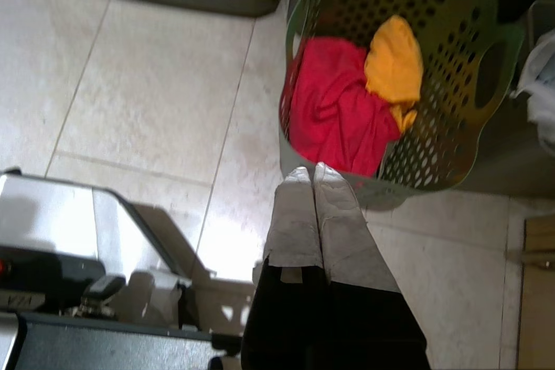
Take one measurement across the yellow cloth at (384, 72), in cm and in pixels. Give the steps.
Actual span ≈ 10.5 cm
Edges: (364, 70), (421, 77)
Span in the image = √((421 − 364)² + (77 − 70)²) = 57 px
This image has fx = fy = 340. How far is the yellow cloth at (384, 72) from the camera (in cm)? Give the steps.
Depth = focal length × actual span ÷ span in the image = 340 × 10.5 ÷ 57 = 62.6 cm
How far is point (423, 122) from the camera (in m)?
0.62
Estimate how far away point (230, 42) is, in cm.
77.9
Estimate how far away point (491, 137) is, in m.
0.58
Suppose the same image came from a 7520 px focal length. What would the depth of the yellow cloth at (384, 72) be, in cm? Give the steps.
Depth = focal length × actual span ÷ span in the image = 7520 × 10.5 ÷ 57 = 1385.3 cm
